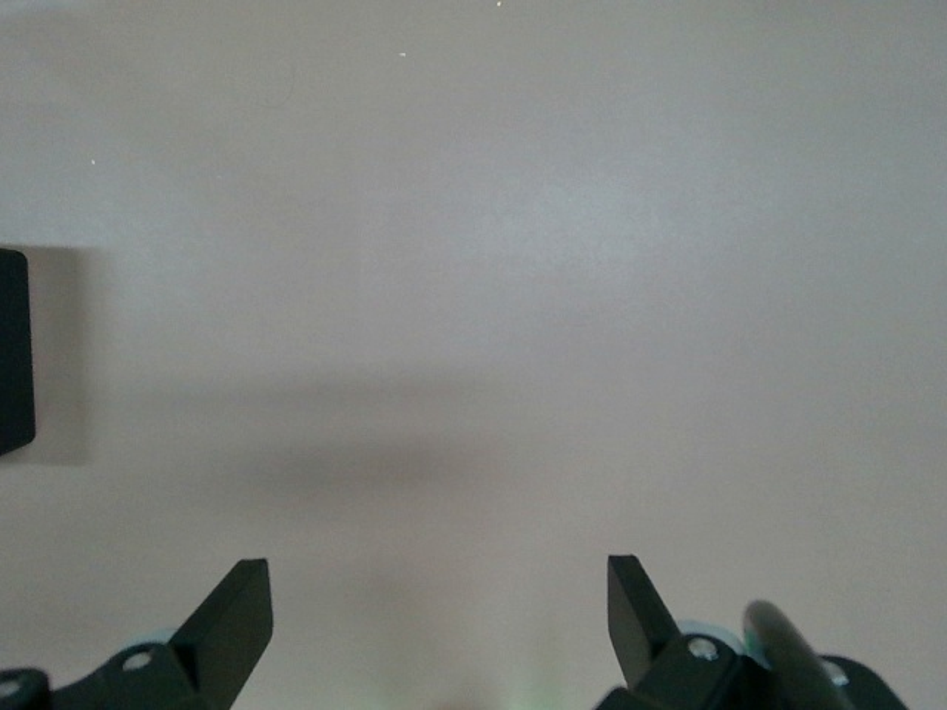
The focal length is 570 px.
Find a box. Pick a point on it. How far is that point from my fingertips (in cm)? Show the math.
Where the fingertips would meet: at (439, 565), depth: about 16.4 cm
Box: at (12, 348), depth: about 62.7 cm
Forward = object depth - fingertip depth = 62.7 - 16.4 = 46.3 cm
Right of the fingertips: about -50.3 cm
Down from the fingertips: about -7.0 cm
Straight-line distance = sqrt(forward^2 + right^2 + down^2) = sqrt(46.3^2 + (-50.3)^2 + (-7.0)^2) = 68.7 cm
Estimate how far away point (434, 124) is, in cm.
61.9
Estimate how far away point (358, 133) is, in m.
0.62
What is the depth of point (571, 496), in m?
0.67
